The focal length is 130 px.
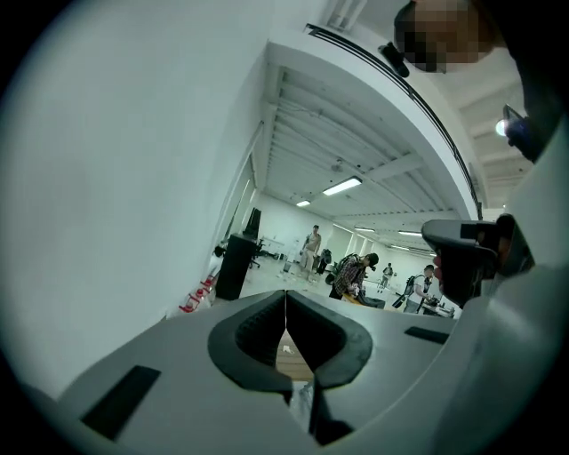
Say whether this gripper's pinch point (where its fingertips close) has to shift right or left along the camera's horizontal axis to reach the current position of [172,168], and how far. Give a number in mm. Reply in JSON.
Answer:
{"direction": "left", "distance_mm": 541}

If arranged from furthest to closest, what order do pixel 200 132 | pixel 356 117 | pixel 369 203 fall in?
pixel 369 203 > pixel 356 117 > pixel 200 132

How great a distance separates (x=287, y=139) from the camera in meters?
2.130

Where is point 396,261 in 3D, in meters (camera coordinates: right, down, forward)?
(5.329, 1.674, 5.058)

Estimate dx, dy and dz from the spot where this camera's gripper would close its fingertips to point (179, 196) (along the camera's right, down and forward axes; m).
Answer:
(-0.608, -0.224, 0.551)

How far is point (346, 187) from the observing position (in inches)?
92.29

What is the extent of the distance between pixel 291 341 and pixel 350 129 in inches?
110.16

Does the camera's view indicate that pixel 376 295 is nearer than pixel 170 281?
No

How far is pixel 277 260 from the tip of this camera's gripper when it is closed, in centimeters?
479.3

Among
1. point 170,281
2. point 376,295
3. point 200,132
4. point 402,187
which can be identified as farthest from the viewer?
point 376,295

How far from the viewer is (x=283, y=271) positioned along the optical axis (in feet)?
14.567

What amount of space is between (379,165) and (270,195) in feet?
11.636

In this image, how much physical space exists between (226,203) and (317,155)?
6.044 feet

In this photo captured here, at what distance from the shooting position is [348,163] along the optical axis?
2143mm

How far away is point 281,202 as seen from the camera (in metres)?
4.748

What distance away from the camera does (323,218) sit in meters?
4.832

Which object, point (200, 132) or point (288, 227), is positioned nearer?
point (200, 132)

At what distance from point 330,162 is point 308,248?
289.5cm

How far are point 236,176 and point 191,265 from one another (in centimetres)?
116.8

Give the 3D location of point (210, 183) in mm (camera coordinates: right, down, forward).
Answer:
(-599, -356, 1014)

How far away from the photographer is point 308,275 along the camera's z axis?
4546mm

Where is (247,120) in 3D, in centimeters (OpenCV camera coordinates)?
(-35.1, -108.0, 113.8)

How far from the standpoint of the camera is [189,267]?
1098 mm

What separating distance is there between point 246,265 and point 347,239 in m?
4.190

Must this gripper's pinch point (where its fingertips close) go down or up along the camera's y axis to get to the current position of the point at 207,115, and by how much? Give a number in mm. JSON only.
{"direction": "up", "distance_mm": 672}

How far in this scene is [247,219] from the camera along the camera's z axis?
15.483 feet

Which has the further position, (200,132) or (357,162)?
(357,162)
